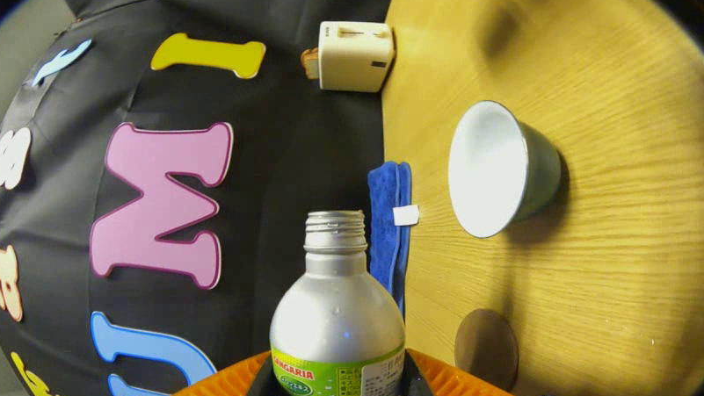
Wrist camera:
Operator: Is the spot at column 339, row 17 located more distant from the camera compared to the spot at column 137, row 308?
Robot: yes
